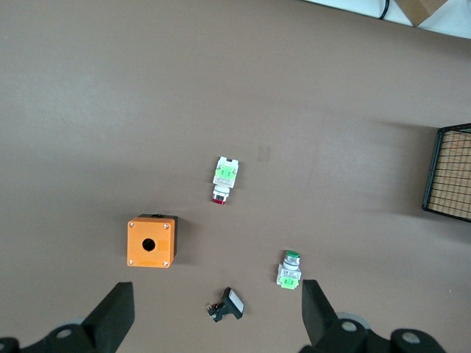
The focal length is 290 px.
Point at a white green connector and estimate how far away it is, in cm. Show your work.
Location: (288, 279)
Opposite edges: (287, 288), (292, 250)
Size in the image = sqrt((292 - 287)^2 + (288 - 250)^2) = 38 px
True size: about 6.9 cm
Depth = focal length * true size / size in the image = 290 * 6.9 / 38 = 52.7 cm
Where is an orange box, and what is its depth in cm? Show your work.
Location: (151, 232)
Opposite edges: (127, 239), (176, 241)
Size in the image = sqrt((176 - 127)^2 + (241 - 239)^2) = 49 px
True size: about 8.0 cm
Depth = focal length * true size / size in the image = 290 * 8.0 / 49 = 47.3 cm
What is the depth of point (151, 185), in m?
0.526
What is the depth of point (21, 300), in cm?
53.8
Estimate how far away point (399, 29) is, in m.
0.514
